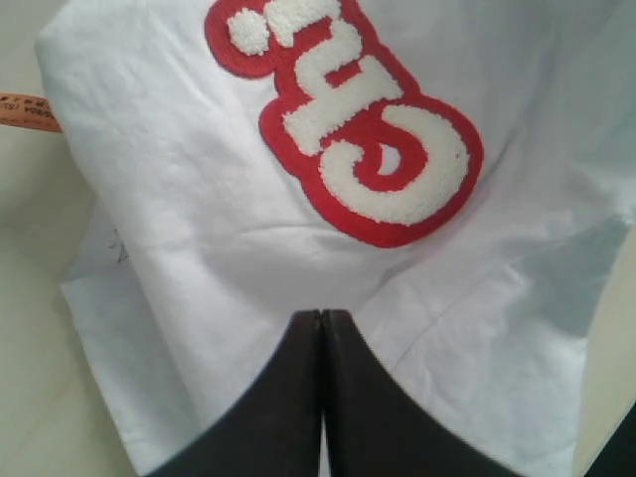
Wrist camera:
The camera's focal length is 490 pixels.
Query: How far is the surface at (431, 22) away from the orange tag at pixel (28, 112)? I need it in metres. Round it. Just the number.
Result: 0.21
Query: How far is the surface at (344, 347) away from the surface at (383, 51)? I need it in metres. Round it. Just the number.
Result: 0.17
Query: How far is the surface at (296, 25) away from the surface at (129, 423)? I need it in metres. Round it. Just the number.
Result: 0.19
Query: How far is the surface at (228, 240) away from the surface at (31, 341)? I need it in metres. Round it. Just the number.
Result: 0.11
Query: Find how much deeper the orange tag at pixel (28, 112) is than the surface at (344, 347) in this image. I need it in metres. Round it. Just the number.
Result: 0.17
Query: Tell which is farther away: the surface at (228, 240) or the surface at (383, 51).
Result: surface at (383, 51)
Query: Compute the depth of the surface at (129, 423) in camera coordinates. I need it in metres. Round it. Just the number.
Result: 0.21
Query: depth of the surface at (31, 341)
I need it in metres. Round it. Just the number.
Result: 0.23
